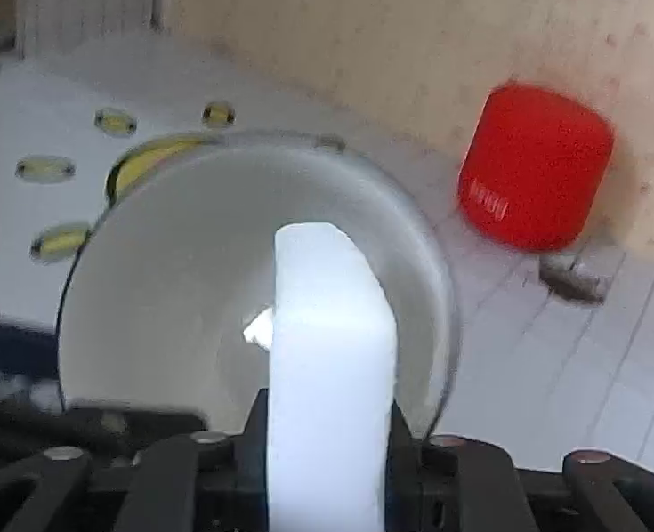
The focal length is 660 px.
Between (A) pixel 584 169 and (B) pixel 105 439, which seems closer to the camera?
(B) pixel 105 439

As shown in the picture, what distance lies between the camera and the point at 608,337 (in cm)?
31.9

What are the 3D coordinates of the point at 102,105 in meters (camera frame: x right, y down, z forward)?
(-0.151, -0.107, 0.418)

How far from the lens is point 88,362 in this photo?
184mm

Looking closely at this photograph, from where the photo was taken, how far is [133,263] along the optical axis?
19.2 cm

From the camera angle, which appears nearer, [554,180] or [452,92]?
[554,180]

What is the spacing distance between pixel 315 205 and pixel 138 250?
0.179 ft

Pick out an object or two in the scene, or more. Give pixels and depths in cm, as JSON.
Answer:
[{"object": "white sponge", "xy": [328, 390], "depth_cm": 9.2}]

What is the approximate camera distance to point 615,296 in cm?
35.0

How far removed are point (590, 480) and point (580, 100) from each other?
1.126ft

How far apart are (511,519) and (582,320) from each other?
278 mm

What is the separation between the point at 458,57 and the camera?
0.41 m

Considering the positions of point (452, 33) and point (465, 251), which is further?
point (452, 33)

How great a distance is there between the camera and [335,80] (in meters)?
0.48

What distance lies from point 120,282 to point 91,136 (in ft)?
0.74

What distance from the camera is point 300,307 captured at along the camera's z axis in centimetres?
9.4

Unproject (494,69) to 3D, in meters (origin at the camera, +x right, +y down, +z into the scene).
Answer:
(0.108, -0.126, 0.404)

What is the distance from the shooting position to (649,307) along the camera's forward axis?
13.69 inches
